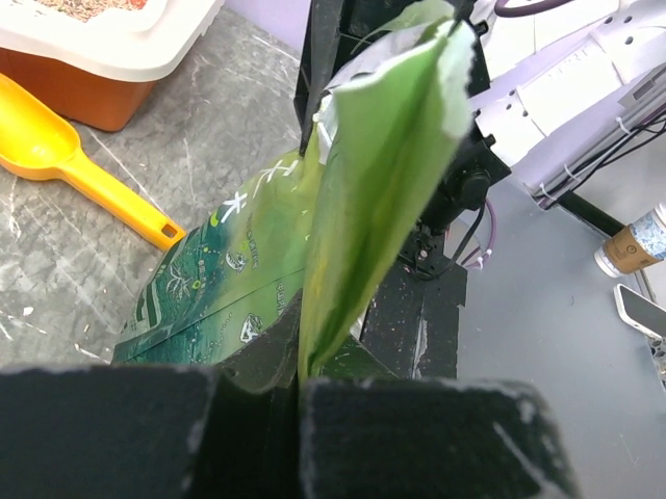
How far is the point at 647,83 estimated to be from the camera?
25.38 inches

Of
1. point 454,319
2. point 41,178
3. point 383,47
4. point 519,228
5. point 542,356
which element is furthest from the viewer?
point 519,228

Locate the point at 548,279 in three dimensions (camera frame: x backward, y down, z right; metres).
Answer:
(-0.645, 0.043, 0.346)

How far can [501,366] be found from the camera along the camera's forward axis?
479 millimetres

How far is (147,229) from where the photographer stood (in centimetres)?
34.8

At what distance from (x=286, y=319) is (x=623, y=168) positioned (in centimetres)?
95.9

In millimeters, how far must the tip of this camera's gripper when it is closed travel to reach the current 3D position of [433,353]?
326

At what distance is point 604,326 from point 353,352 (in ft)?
2.312

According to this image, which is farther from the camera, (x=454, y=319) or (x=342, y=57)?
(x=454, y=319)

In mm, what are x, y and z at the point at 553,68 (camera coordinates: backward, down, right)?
(-409, -187, 225)

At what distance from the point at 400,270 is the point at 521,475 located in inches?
18.51

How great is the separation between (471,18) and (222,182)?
289mm

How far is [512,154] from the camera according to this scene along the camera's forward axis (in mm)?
446

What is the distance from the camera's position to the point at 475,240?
1.987 feet

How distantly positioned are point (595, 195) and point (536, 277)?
38.2 cm

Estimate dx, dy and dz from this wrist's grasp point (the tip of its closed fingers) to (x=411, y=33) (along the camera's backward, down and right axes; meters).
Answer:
(-0.094, -0.149, 0.054)

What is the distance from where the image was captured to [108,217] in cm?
36.2

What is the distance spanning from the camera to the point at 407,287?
1.583ft

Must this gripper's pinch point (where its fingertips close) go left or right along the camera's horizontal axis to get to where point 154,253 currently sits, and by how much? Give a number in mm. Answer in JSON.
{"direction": "left", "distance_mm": 153}

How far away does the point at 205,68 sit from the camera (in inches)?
21.79

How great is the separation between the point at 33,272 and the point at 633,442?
683mm

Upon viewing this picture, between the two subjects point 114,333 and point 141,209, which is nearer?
point 114,333

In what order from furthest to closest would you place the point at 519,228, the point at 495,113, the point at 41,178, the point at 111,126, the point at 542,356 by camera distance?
1. the point at 519,228
2. the point at 542,356
3. the point at 495,113
4. the point at 111,126
5. the point at 41,178

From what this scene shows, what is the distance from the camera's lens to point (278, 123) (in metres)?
0.558

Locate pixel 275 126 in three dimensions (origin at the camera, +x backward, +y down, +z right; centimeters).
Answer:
(-55.0, -17.0, -7.6)

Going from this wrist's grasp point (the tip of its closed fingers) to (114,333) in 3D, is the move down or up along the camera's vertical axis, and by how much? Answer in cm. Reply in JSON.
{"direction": "down", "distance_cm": 4.5}

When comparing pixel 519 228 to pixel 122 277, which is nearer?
pixel 122 277
